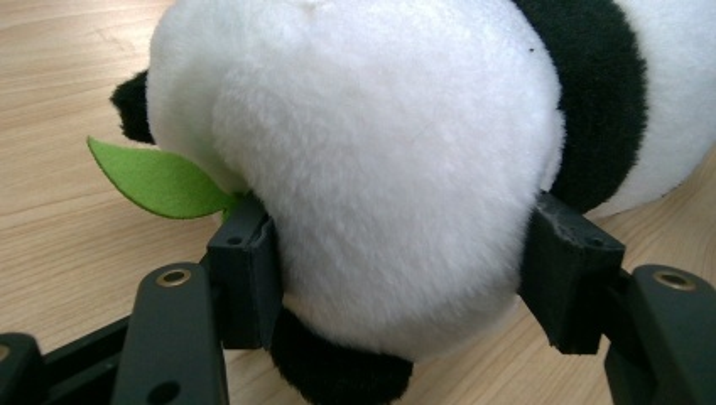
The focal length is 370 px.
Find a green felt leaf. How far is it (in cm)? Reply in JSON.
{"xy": [157, 179], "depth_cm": 12.0}
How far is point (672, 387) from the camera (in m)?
0.048
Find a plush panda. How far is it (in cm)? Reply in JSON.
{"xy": [380, 169], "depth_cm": 8.7}
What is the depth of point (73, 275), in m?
0.134
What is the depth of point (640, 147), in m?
0.119
